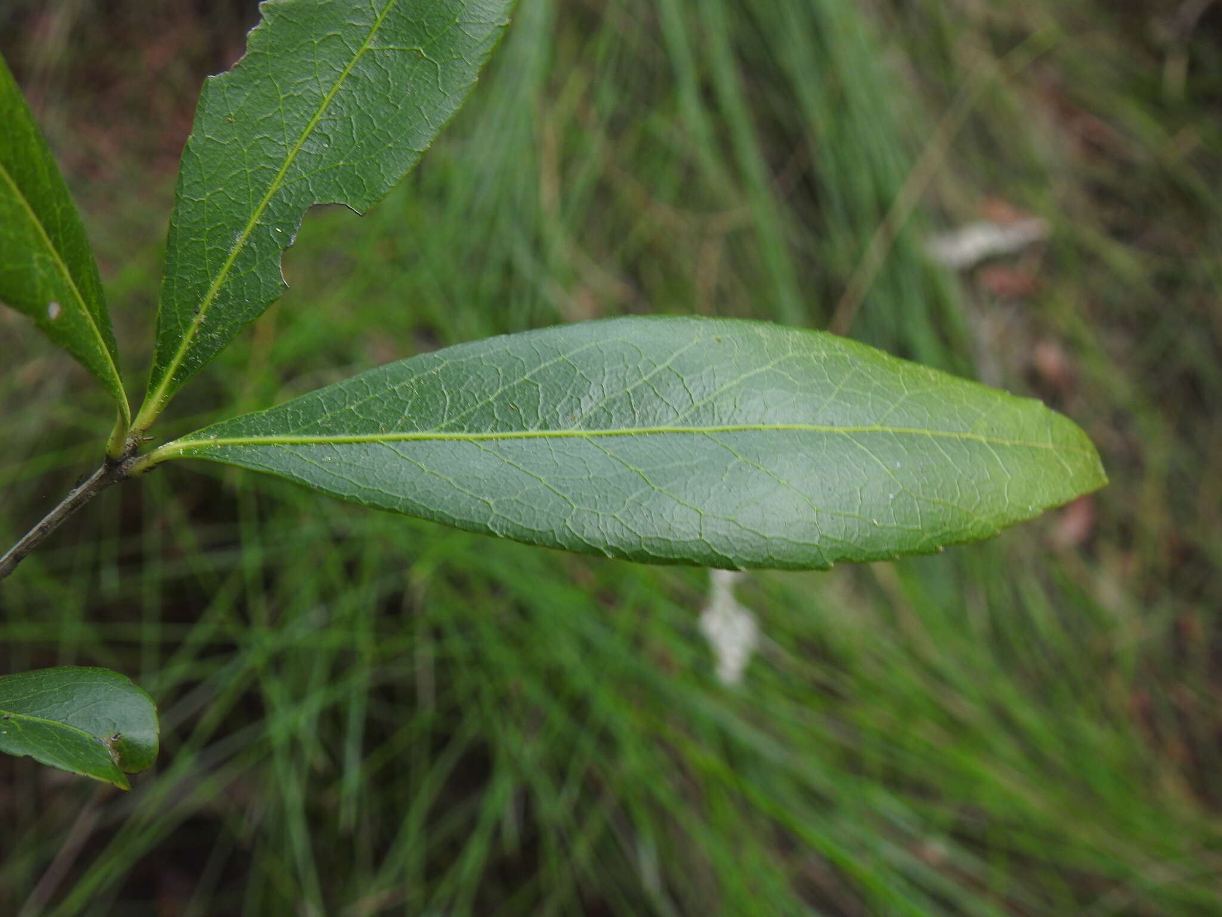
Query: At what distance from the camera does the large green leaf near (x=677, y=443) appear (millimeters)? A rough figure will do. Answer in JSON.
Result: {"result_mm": 119}
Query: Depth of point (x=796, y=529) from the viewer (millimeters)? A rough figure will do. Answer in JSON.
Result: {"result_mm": 115}
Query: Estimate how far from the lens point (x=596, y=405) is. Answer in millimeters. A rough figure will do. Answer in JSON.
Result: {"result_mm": 120}
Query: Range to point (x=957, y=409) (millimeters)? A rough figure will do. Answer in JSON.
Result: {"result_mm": 122}
